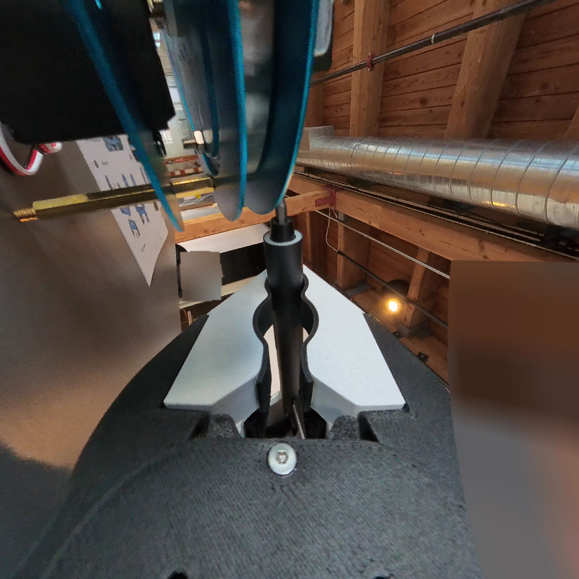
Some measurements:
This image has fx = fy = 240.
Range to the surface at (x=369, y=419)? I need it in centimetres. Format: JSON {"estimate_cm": 6.1}
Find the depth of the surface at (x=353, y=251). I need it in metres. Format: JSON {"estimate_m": 3.437}
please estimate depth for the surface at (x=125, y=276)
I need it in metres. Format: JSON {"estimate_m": 0.160}
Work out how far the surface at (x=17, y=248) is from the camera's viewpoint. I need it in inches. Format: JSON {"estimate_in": 2.9}
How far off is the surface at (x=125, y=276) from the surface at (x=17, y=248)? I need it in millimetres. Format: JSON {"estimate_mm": 89}
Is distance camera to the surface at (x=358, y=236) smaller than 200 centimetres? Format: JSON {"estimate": false}
